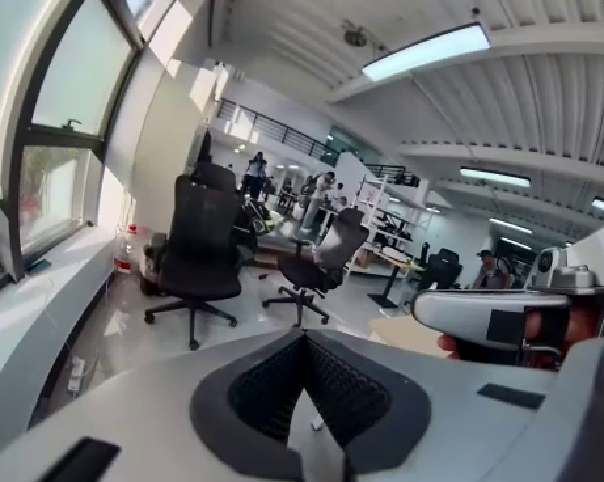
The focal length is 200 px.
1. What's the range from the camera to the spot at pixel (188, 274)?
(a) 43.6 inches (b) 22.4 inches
a
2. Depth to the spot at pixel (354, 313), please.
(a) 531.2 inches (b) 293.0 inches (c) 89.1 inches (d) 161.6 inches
c
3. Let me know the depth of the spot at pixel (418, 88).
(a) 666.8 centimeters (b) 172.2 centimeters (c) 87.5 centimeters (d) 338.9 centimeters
b
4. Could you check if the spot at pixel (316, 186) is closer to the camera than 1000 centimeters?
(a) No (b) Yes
b
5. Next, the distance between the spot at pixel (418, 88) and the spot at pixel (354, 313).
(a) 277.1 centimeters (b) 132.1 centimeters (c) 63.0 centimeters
a
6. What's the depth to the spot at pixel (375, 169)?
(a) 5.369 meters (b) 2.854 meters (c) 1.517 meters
a
